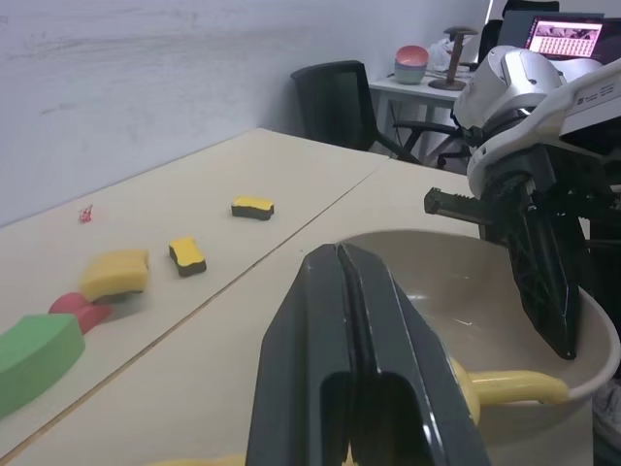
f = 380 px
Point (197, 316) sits 35.2 cm from the camera.
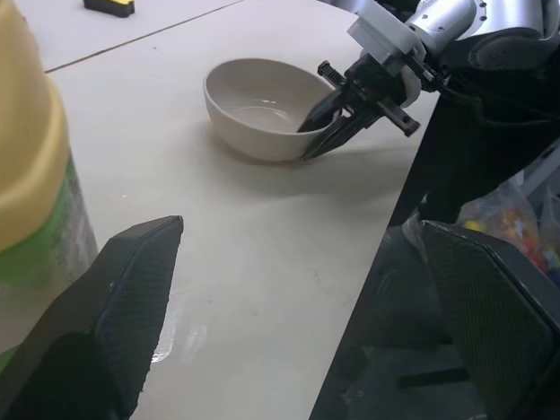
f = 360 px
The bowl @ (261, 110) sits 37.3 cm from the camera.
